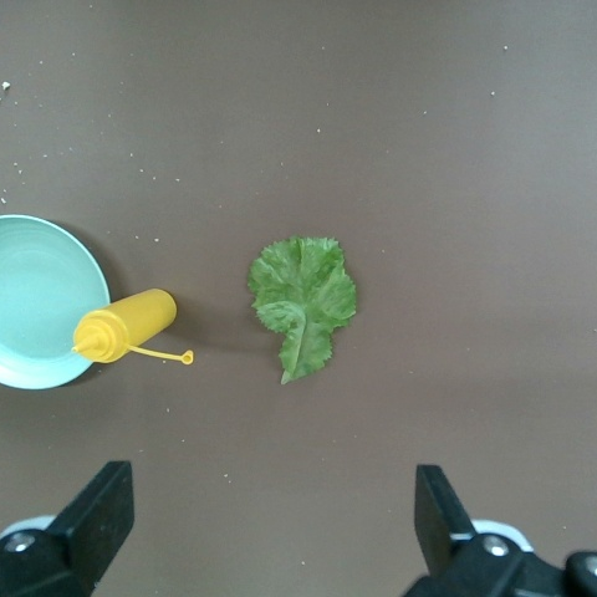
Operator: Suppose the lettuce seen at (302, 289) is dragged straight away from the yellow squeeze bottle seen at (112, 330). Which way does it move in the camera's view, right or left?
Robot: Right
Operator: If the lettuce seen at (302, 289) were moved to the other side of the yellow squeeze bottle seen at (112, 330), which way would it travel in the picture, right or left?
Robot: Left
